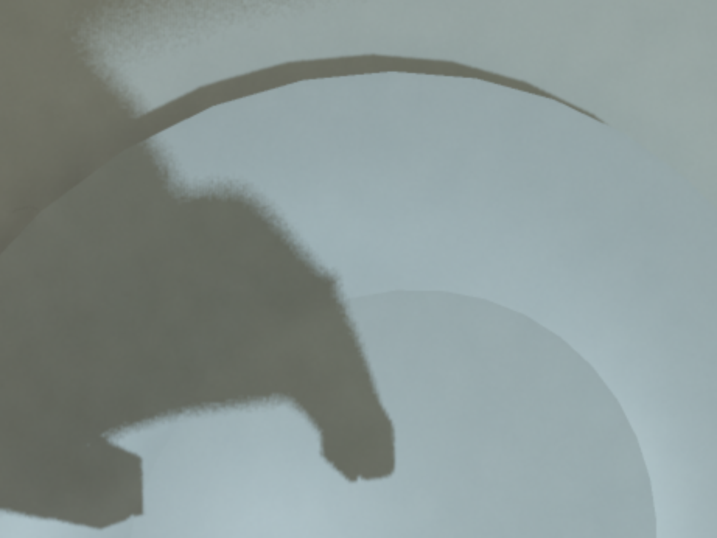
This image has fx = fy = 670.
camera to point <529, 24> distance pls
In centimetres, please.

18.4 cm

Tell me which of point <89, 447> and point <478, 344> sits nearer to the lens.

Point <89, 447>

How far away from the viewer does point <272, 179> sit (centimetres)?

15.5 cm

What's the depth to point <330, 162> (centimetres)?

15.8 cm

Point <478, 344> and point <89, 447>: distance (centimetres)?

9.7 cm

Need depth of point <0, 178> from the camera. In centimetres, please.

15.3 cm

